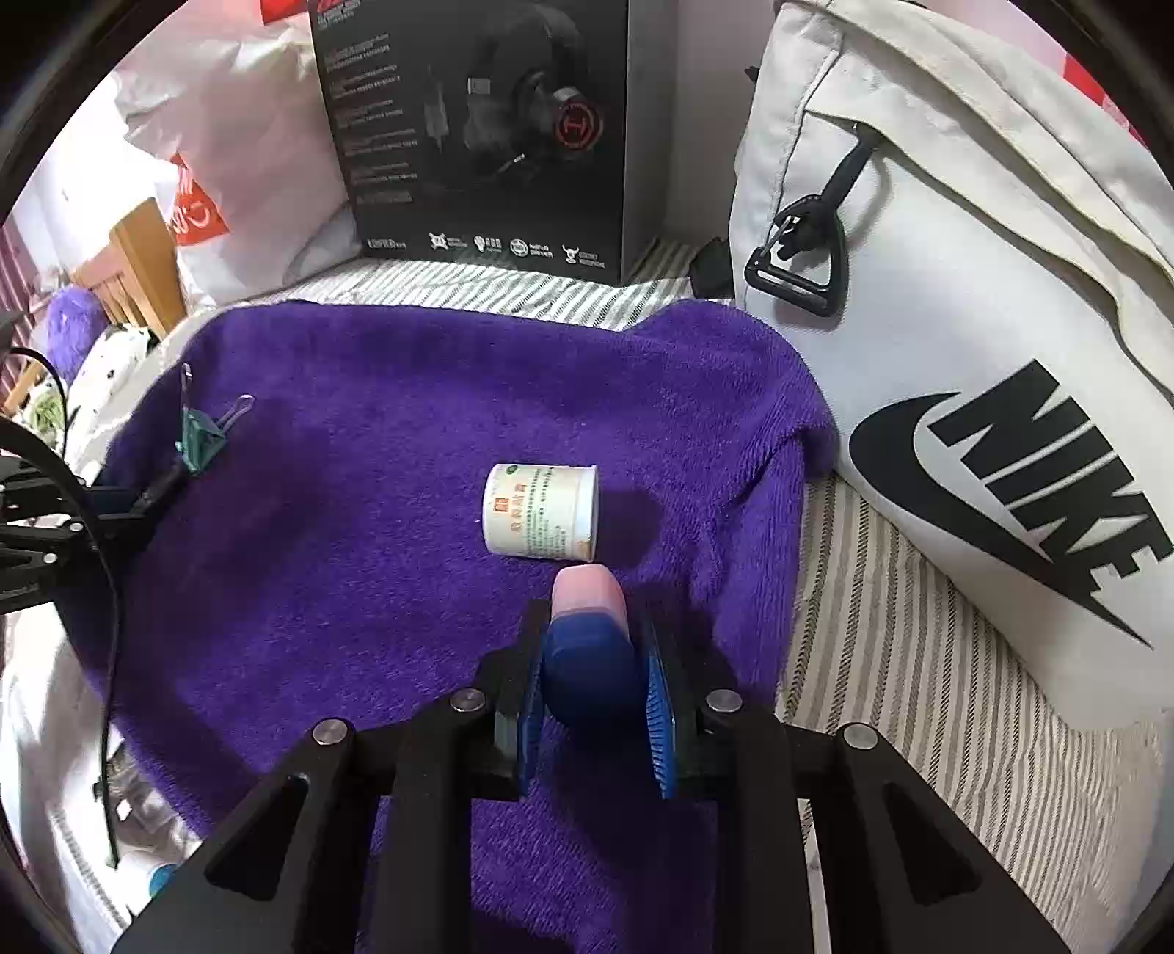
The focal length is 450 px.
Prompt: the jar, width
[m]
Response: 0.033 meters

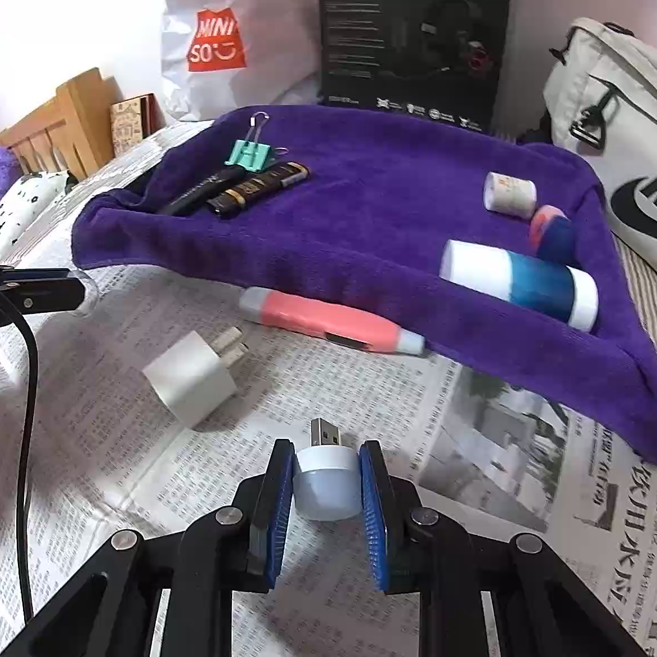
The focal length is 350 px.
Prompt: the pink tube, width
[m]
Response: 0.016 meters

